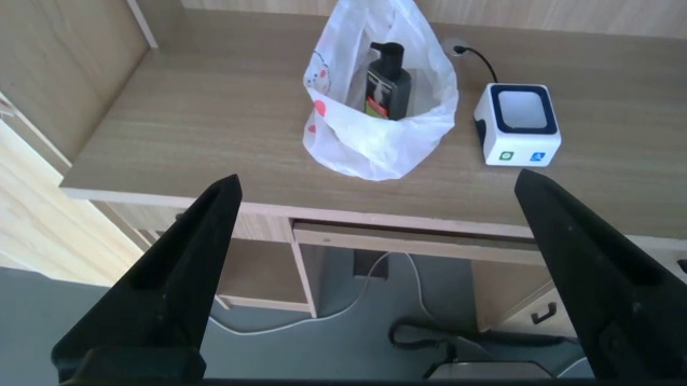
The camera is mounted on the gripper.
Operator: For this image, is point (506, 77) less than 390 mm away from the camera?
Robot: No.
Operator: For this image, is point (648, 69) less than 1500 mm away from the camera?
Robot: Yes.
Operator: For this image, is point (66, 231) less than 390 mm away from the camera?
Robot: No.
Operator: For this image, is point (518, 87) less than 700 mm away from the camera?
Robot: Yes.
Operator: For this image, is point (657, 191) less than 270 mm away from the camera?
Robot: No.
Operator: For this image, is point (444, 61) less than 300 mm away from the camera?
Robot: No.
